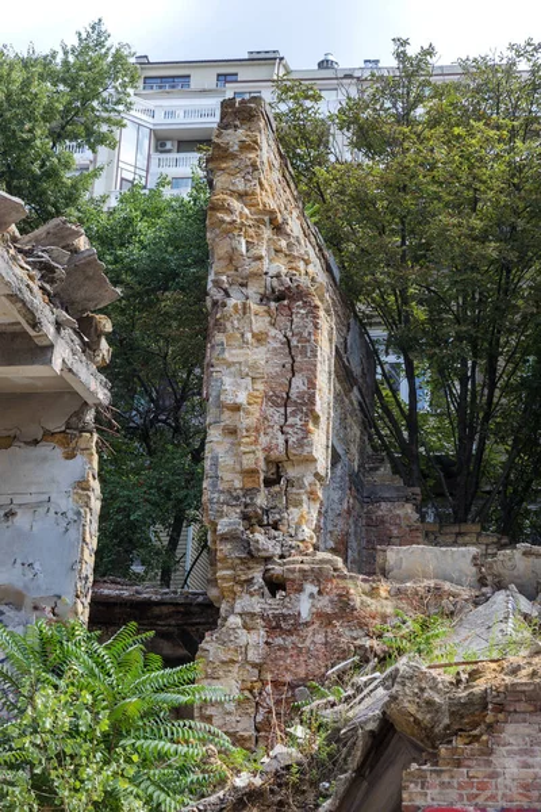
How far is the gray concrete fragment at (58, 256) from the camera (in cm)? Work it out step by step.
Opposite edges: (42, 248), (67, 261)
Actual span ≈ 24.9 cm
Span in pixels = sqrt((67 - 42)^2 + (261 - 248)^2) = 28 px
Focal length ≈ 1370 px
Distance = focal length * actual span / span in pixels = 1370 * 24.9 / 28 = 1218.3 cm
